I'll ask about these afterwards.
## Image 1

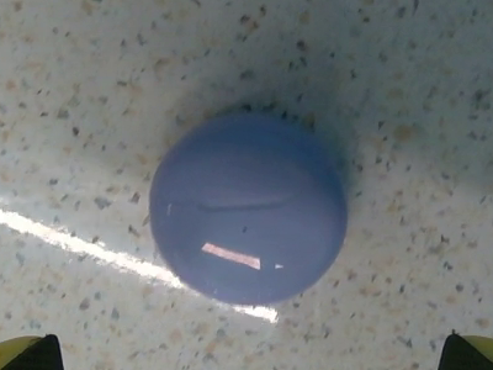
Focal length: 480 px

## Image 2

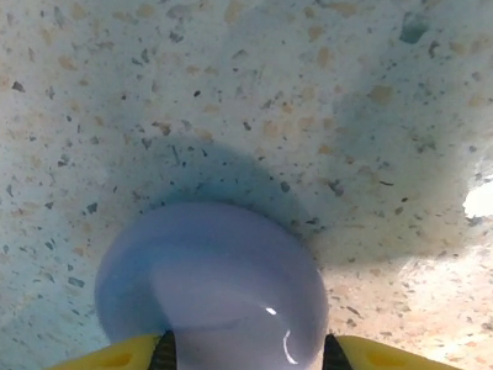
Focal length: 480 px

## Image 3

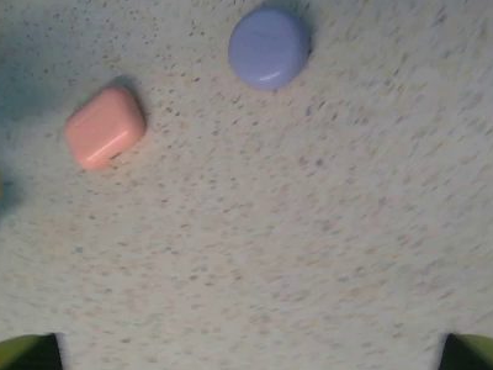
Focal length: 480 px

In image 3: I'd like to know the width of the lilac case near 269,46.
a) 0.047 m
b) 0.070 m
a
